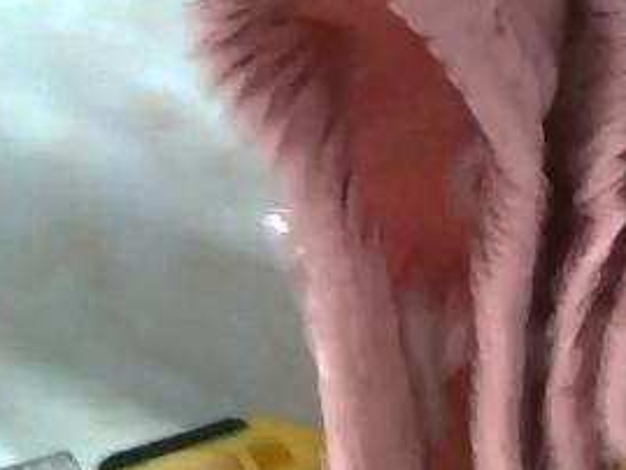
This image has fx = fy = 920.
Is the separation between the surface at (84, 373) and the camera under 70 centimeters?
Yes
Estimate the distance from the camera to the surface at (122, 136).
27.8 centimeters
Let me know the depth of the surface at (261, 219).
26.8 centimeters
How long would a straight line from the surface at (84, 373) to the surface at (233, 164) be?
9.8 centimeters
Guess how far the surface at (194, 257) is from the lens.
28.3 centimeters
